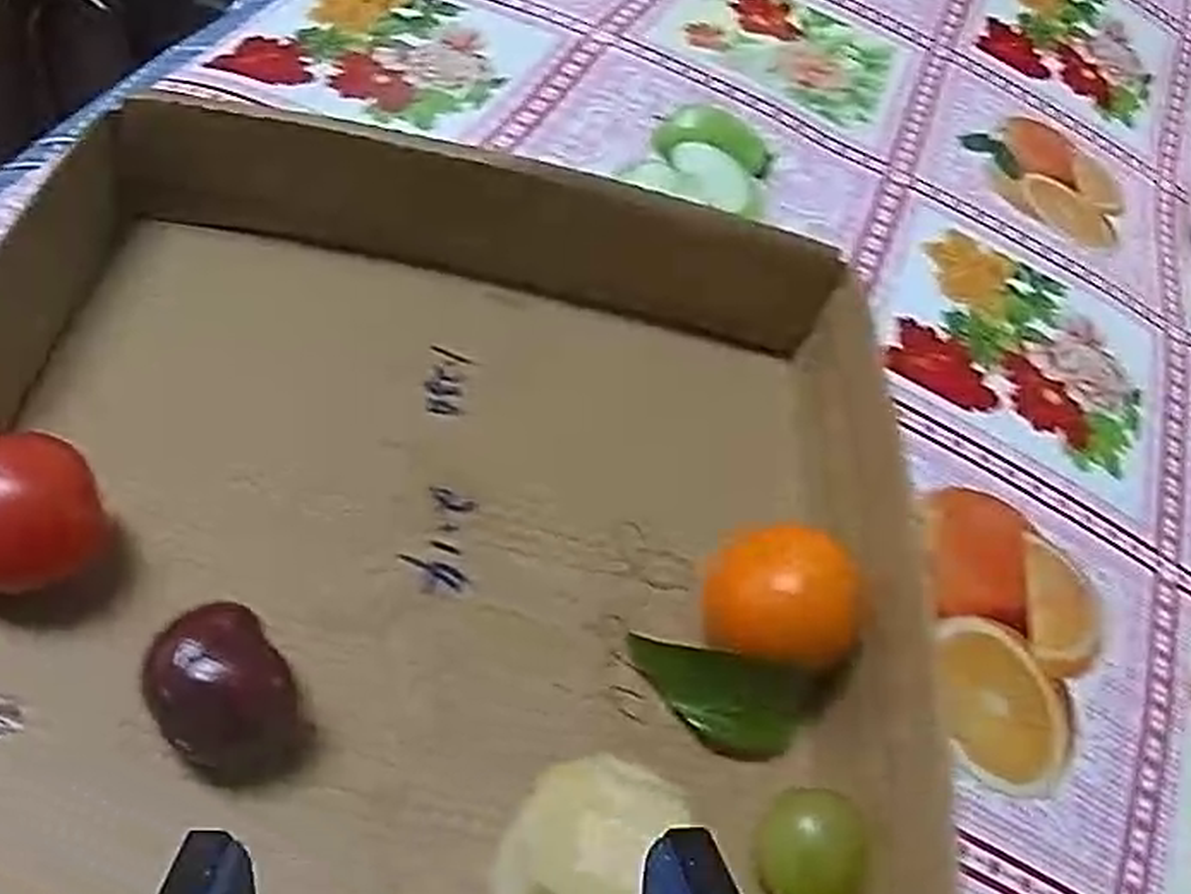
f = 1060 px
Input: Look at the peeled pale fruit @ 586,858. Is the shallow cardboard tray @ 465,215 farther from the camera than that, or closer?
1. closer 2. farther
Output: 2.
Input: If the robot picked up the green grape, which horizontal direction would it need to carry it to reach the dark plum?
1. left 2. right
Output: 1.
Input: In the camera's frame, what displacement brings the shallow cardboard tray @ 465,215 to where the green grape @ 812,850 is? Give left/right, up/down and forward/back.
1. 64 millimeters to the left, 148 millimeters up and 80 millimeters back 2. 64 millimeters to the right, 148 millimeters down and 80 millimeters back 3. 64 millimeters to the right, 148 millimeters up and 80 millimeters back 4. 64 millimeters to the left, 148 millimeters down and 80 millimeters back
Output: 2.
Input: Can you tell me if the green grape is right or left of the peeled pale fruit @ 586,858 in this shot?
1. right 2. left
Output: 1.
Input: right or left: where does the dark plum have to go to get to the red tomato @ 19,512?
1. right 2. left
Output: 2.
Input: Given a maximum jaw aperture of 40 millimeters, is the dark plum narrow enough to be grasped between the jaws?
1. Yes 2. No
Output: 1.
